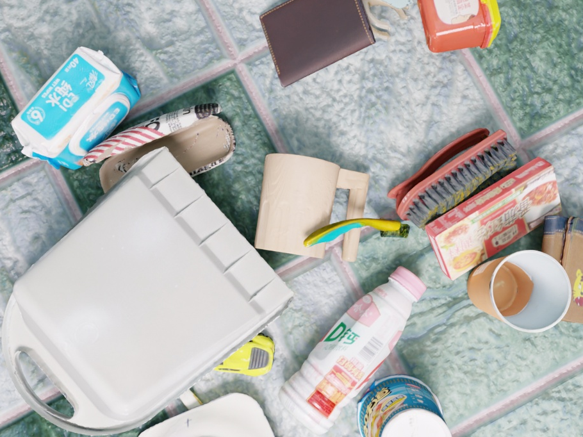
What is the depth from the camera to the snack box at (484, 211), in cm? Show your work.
Edge pixels: (434, 254), (556, 179)
Actual span across the line of sight ≈ 15.9 cm
Apparent span = sqrt((556 - 434)^2 + (254 - 179)^2) = 143 px
Focal length ≈ 590 px
Distance = focal length * actual span / apparent span = 590 * 15.9 / 143 = 65.6 cm
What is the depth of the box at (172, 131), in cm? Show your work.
Edge pixels: (87, 164), (225, 121)
Actual span across the line of sight ≈ 16.4 cm
Apparent span = sqrt((225 - 87)^2 + (164 - 121)^2) = 145 px
Distance = focal length * actual span / apparent span = 590 * 16.4 / 145 = 66.7 cm
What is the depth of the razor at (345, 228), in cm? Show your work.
Edge pixels: (307, 237), (409, 227)
Actual span across the line of sight ≈ 11.0 cm
Apparent span = sqrt((409 - 307)^2 + (237 - 227)^2) = 102 px
Distance = focal length * actual span / apparent span = 590 * 11.0 / 102 = 63.6 cm
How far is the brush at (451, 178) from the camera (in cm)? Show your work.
Edge pixels: (396, 212), (506, 138)
Actual span across the line of sight ≈ 15.0 cm
Apparent span = sqrt((506 - 396)^2 + (212 - 138)^2) = 133 px
Distance = focal length * actual span / apparent span = 590 * 15.0 / 133 = 66.5 cm
